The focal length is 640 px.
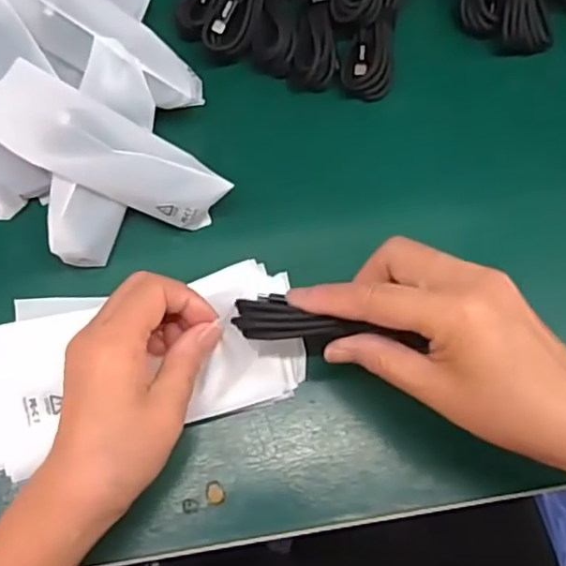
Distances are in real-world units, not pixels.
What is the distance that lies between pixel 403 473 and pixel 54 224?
0.828 feet

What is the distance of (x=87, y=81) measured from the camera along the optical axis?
1.325ft

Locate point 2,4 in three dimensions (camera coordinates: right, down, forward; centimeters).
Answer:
(-18.3, -18.2, 39.2)

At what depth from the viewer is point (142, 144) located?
1.288 feet

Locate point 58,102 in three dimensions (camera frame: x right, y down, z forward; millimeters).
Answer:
(-139, -111, 377)

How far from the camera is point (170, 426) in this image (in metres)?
0.307

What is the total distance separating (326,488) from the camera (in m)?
0.383

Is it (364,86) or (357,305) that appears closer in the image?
(357,305)

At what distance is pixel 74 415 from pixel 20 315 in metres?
0.126

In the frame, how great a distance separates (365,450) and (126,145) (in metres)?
0.234

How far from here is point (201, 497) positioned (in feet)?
1.233

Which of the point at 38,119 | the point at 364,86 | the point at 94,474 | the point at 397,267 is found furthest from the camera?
the point at 364,86

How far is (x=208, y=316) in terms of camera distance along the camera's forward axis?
0.335 meters

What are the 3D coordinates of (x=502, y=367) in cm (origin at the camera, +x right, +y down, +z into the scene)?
(9.3, 3.6, 29.7)

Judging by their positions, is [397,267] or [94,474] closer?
[94,474]

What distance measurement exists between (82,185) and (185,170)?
0.066 m

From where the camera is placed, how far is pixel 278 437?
0.388m

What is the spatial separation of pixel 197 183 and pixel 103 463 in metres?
0.178

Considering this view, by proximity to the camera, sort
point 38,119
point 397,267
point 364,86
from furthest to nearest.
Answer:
1. point 364,86
2. point 38,119
3. point 397,267

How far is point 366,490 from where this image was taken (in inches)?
15.13

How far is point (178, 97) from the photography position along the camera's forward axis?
40.3 centimetres

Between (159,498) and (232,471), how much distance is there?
0.148 ft

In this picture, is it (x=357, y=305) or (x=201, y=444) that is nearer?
(x=357, y=305)
